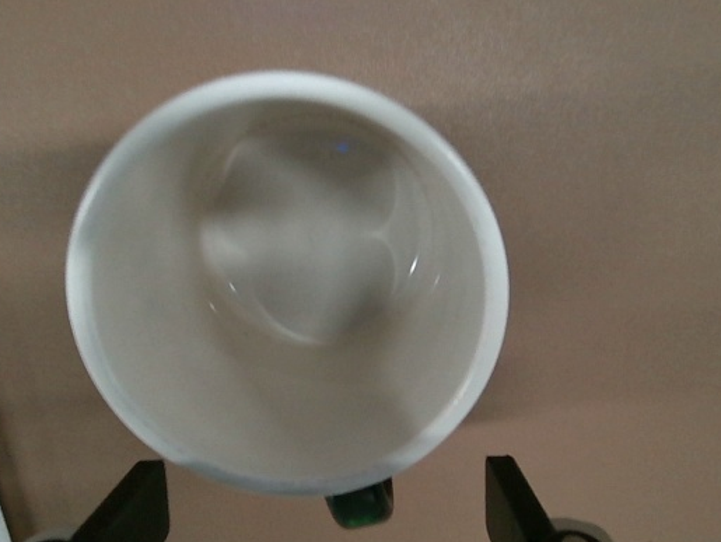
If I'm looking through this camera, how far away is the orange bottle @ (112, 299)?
no orange bottle visible
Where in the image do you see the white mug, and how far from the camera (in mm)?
(289, 280), 203 mm
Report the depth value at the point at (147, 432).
approximately 126 mm
